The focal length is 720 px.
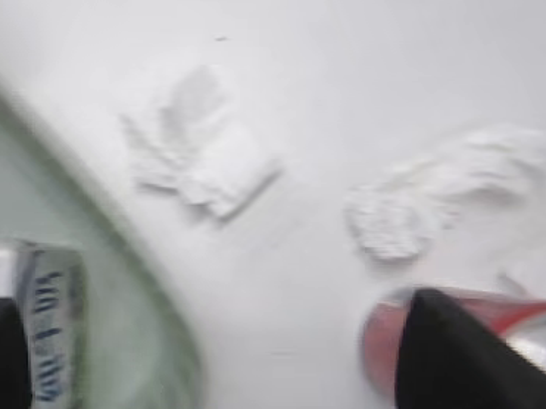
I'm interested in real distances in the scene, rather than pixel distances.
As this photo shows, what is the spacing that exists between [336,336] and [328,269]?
0.03 metres

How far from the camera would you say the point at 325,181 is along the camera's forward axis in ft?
1.08

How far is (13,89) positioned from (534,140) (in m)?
0.24

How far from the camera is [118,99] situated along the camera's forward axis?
32.4cm

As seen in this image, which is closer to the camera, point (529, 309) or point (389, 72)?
point (529, 309)

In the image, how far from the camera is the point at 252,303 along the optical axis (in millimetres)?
323

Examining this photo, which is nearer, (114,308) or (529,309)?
(529,309)

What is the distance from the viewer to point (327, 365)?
1.064 ft

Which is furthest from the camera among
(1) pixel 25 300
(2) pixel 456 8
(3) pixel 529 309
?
(2) pixel 456 8

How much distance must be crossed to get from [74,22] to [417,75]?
15.9 cm

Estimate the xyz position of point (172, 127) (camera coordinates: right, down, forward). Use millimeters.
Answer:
(-44, -34, 317)

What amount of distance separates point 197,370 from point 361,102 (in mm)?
142

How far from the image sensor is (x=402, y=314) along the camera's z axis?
0.916ft

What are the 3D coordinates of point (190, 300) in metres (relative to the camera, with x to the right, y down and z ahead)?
(-0.037, 0.043, 0.321)

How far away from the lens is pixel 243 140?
315 millimetres

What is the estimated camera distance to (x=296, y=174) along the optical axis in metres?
0.33

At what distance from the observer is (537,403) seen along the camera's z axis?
8.7 cm

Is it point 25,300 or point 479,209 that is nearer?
point 25,300

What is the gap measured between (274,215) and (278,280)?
2.9 cm

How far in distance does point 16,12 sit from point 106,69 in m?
0.05

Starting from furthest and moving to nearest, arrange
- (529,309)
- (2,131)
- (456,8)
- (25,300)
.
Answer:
(456,8), (2,131), (25,300), (529,309)

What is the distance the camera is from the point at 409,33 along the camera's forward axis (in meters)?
0.34

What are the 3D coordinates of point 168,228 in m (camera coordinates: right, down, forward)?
(-0.047, 0.011, 0.323)
